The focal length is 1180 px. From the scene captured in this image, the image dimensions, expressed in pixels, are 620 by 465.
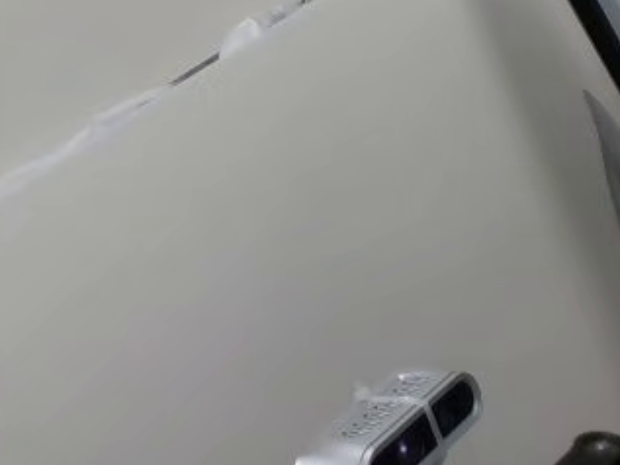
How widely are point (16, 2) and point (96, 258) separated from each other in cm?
29.1

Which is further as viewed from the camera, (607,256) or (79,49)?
(79,49)

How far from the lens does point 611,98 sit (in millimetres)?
1008

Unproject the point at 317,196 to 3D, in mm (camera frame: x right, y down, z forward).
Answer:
(7, -32, 1056)

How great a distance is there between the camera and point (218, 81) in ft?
3.478

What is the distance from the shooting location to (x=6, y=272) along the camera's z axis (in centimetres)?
110.9

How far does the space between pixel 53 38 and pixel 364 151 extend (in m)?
0.360

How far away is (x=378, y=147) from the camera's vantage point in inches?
41.03

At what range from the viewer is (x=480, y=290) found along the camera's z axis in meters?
1.042

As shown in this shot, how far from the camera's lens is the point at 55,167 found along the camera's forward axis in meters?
1.094

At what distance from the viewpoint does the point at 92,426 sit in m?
1.110

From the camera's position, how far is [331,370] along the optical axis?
1070 mm

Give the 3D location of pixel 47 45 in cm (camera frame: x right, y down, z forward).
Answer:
(-26.0, -18.6, 120.1)

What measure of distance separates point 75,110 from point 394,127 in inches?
13.80

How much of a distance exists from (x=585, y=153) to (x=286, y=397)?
0.346 m

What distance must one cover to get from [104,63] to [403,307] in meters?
0.397

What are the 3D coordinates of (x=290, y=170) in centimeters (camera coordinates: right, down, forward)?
(-1.8, -5.5, 105.7)

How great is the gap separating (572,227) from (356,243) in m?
0.191

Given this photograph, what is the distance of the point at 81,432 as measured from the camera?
1.112 m
